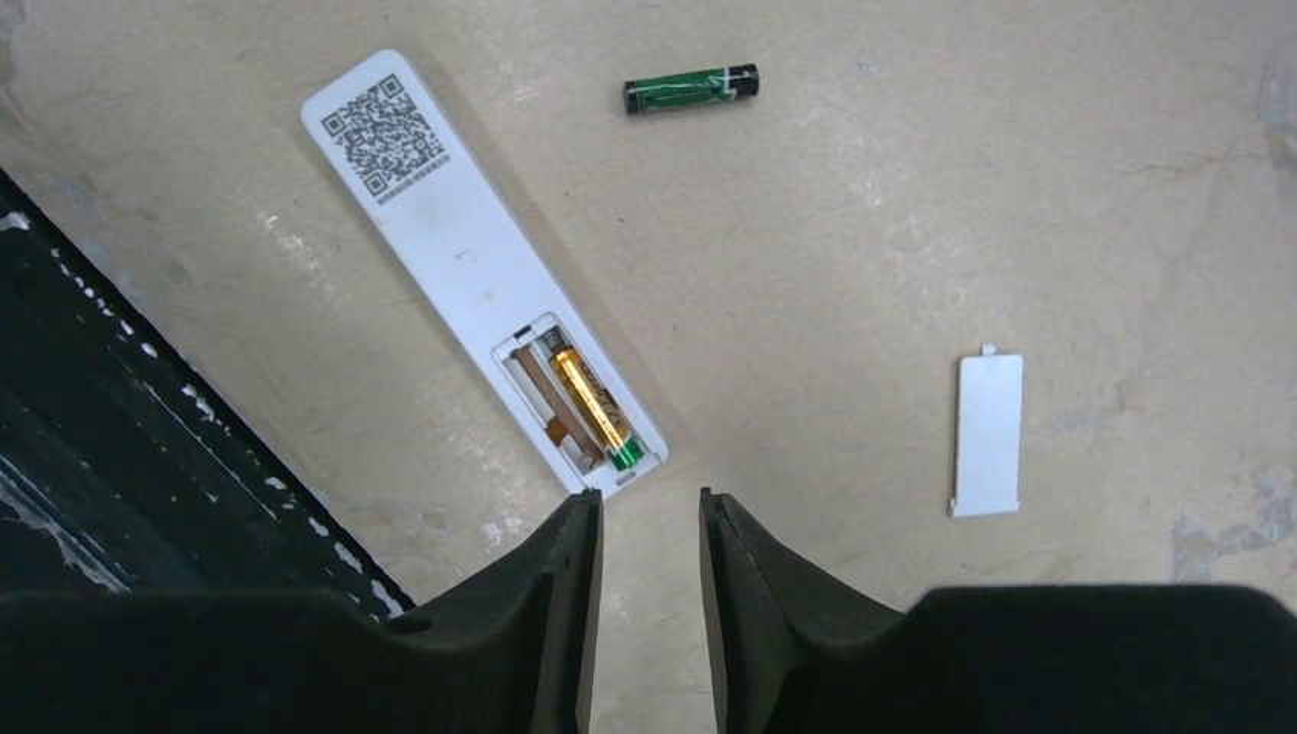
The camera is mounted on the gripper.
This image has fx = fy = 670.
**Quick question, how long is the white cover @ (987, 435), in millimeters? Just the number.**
64

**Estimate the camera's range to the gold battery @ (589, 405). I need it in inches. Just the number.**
8.2

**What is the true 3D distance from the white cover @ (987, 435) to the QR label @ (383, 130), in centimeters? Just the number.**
22.7

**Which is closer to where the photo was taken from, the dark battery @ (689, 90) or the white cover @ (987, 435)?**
dark battery

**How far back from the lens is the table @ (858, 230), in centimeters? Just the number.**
22.9

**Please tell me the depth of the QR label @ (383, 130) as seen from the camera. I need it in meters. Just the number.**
0.189

